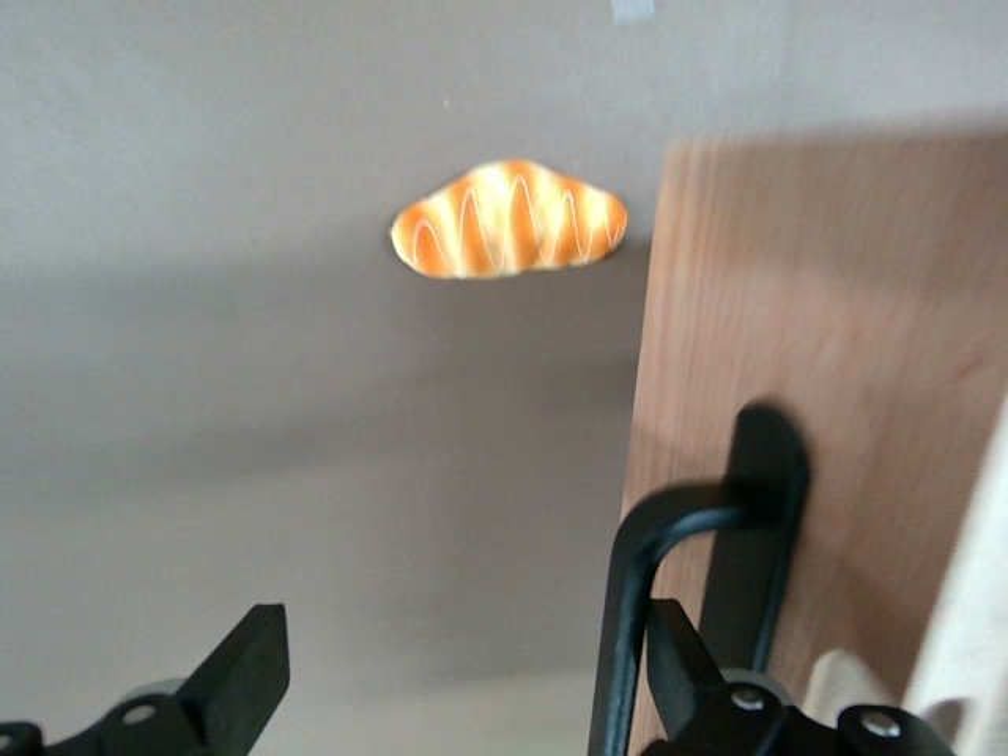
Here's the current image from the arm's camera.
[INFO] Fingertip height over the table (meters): 0.24
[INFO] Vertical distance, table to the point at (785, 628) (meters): 0.26
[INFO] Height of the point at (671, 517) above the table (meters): 0.26
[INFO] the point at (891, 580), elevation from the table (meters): 0.28
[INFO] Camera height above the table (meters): 0.37
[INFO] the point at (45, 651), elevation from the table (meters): 0.00
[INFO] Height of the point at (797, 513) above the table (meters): 0.26
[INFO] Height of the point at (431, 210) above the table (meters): 0.03
